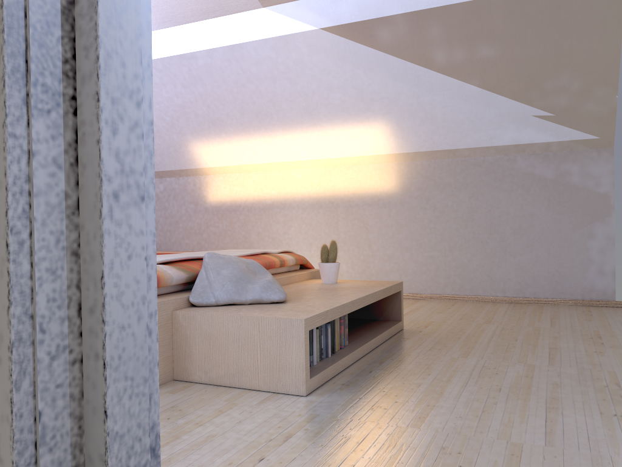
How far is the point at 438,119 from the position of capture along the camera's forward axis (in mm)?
4452

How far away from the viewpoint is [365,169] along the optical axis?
502 cm

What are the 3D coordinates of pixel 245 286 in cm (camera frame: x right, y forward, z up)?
(-31, 255, -25)

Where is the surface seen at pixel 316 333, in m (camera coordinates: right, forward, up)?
(0.02, 2.38, -0.44)

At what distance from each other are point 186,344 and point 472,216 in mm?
3054

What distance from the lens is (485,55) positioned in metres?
3.96

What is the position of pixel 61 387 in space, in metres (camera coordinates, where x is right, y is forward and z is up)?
(-0.27, 0.59, -0.17)

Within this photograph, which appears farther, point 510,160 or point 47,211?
point 510,160

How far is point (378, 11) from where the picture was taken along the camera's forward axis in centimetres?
397

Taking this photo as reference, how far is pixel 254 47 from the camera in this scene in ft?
14.7

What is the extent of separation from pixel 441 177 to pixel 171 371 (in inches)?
124

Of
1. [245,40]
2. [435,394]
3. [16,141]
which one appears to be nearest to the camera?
[16,141]

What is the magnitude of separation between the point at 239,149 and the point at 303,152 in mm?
681

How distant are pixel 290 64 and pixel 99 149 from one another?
4.11 metres

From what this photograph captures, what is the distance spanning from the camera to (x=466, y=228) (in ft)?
15.3

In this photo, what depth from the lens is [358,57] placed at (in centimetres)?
427

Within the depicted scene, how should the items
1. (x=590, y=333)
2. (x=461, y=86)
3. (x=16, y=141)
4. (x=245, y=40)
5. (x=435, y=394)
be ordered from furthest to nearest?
1. (x=245, y=40)
2. (x=461, y=86)
3. (x=590, y=333)
4. (x=435, y=394)
5. (x=16, y=141)

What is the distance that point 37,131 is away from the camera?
0.57m

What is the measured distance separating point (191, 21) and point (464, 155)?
2562 mm

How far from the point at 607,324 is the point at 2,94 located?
12.4 ft

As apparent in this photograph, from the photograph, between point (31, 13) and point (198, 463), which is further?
point (198, 463)

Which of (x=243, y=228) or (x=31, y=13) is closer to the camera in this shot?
(x=31, y=13)

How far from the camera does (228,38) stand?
4494 millimetres
